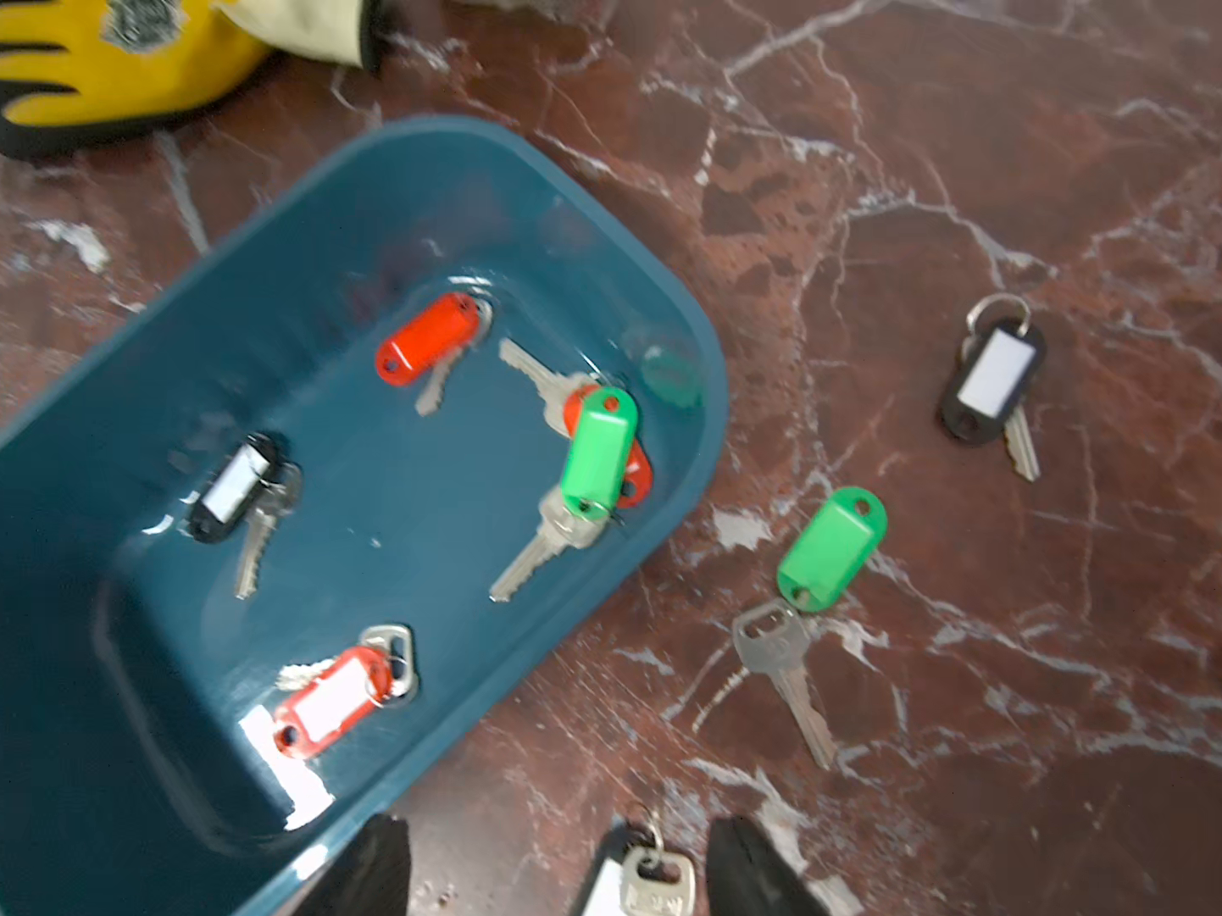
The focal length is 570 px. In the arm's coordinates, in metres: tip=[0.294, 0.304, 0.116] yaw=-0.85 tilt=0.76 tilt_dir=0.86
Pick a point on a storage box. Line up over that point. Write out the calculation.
Storage box: at (25, 670)
Going straight down, the gripper lands at: (598, 762)
Offset right in the image ≈ -0.192 m
Offset up in the image ≈ 0.027 m
Image right, in the arm's axes = (cos(yaw), sin(yaw)) = (cos(-0.85), sin(-0.85)) = (0.660, -0.751)
Image up, in the arm's axes = (-sin(yaw), cos(yaw)) = (0.751, 0.660)
Move = offset right * image right + offset up * image up = -0.192 * (0.660, -0.751) + 0.027 * (0.751, 0.660) = (-0.106, 0.162) m
New position = tip + move = (0.294, 0.304) + (-0.106, 0.162) = (0.188, 0.466) m
Distance to move = sqrt((-0.106)^2 + 0.162^2) = 0.194 m
Already lined up (within 0.02 m)? 0.194 >= 0.02, so no
